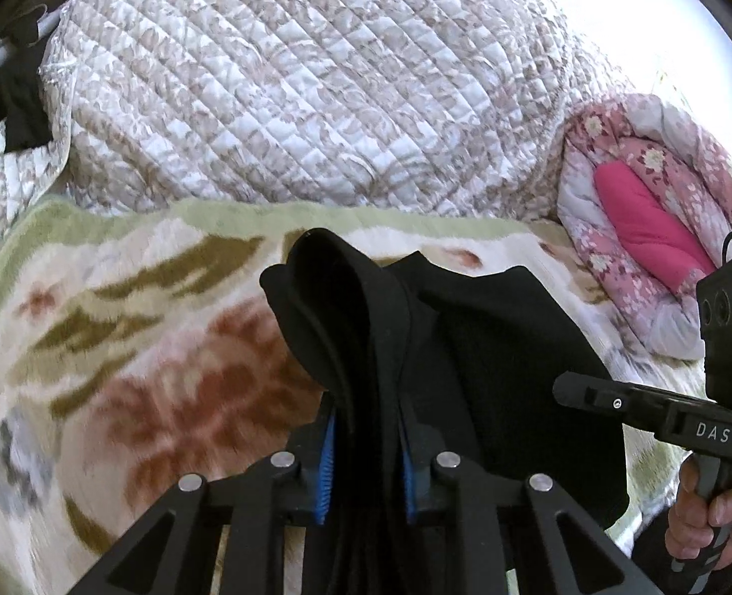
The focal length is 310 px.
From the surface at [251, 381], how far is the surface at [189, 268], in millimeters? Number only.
142
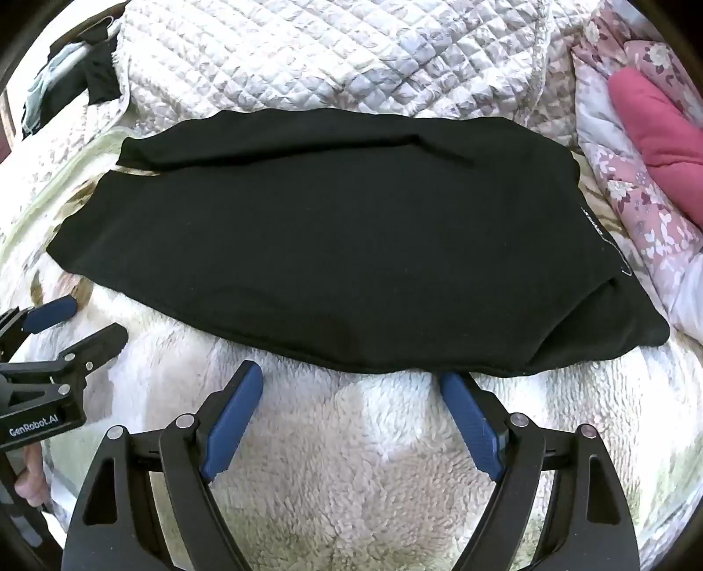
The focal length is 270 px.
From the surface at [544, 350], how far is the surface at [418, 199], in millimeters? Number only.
118
